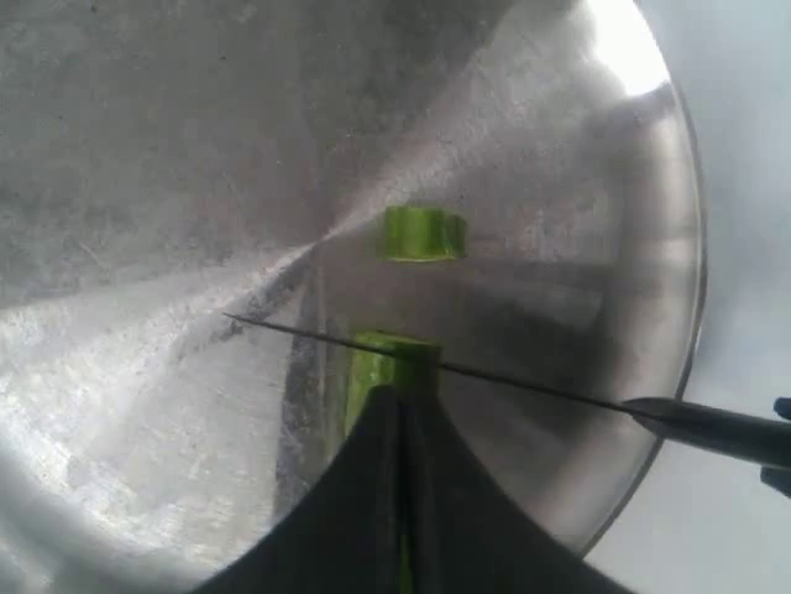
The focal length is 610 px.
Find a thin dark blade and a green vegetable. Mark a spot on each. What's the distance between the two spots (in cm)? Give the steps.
Thin dark blade: pixel (454, 368), depth ≈ 19.6 cm
Green vegetable: pixel (422, 234), depth ≈ 18.3 cm
Offset across the image ≈ 4.4 cm
Depth offset = 19.6 - 18.3 = 1.3 cm
Distance = √(offset across the image² + depth offset²) = √(4.4² + 1.3²) = 4.6 cm
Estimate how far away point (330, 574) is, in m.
0.061
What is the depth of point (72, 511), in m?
0.175
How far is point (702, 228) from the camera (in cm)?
21.5
